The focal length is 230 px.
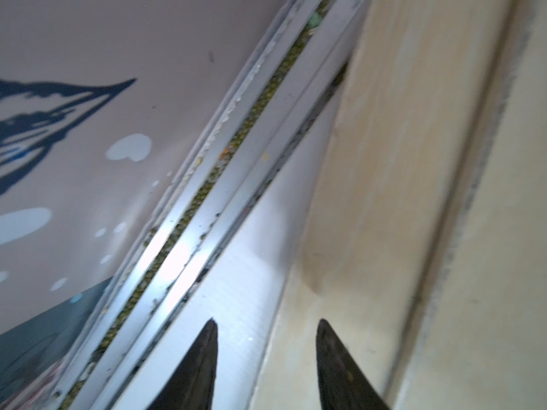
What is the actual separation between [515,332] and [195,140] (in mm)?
197

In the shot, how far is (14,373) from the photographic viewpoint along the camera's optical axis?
0.490ft

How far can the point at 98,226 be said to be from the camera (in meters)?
0.132

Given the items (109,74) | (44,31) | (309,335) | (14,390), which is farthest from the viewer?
(14,390)

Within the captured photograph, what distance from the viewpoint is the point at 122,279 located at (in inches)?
7.61

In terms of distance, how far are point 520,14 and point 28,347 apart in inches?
11.85

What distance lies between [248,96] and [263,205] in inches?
3.42

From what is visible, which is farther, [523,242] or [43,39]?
[523,242]

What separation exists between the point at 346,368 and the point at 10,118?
122mm

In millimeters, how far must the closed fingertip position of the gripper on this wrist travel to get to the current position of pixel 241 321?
44

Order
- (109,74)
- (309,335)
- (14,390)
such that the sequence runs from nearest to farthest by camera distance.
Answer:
1. (109,74)
2. (309,335)
3. (14,390)

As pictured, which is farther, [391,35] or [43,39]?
[391,35]

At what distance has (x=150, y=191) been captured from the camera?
0.523 ft

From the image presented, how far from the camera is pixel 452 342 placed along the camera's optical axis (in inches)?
4.00

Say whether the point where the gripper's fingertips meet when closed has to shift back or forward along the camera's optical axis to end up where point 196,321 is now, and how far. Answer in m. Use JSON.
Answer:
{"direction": "forward", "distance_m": 0.042}

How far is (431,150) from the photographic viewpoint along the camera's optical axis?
0.317 feet

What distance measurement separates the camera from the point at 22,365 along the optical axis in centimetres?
15.1

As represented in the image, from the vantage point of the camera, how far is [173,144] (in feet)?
0.484

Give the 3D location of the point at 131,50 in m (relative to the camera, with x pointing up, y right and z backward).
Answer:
(0.054, -0.053, -0.084)

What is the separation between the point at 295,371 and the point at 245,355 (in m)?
0.035

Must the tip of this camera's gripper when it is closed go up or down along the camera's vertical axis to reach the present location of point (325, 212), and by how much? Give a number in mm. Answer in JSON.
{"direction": "up", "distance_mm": 45}

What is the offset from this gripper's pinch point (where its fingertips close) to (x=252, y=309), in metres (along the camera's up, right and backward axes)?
(-0.007, -0.009, -0.037)

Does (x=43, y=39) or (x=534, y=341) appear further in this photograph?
(x=534, y=341)

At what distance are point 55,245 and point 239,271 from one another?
0.094 meters

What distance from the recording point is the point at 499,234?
3.78 inches

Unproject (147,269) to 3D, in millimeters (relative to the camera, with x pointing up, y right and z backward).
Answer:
(-50, -107, -191)

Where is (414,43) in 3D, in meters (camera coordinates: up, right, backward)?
(0.061, 0.057, -0.095)
